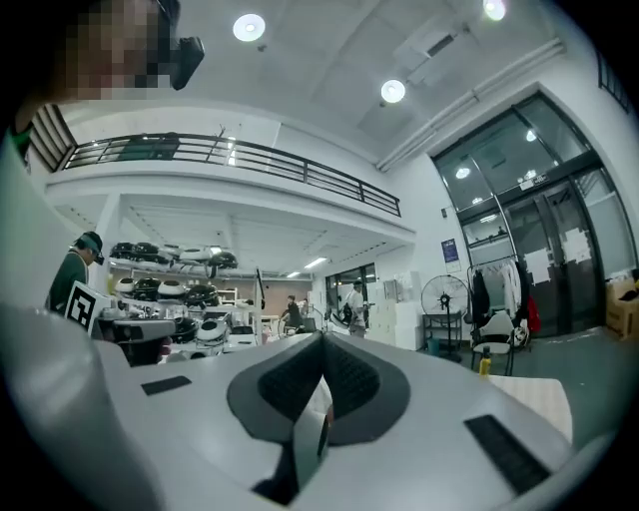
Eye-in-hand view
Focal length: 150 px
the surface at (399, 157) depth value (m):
3.52
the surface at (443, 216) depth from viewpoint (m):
2.78
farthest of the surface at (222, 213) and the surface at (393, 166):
surface at (393, 166)
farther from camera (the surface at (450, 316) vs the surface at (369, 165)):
surface at (369, 165)
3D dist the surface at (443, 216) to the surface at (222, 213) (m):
4.41
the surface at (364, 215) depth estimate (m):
2.70
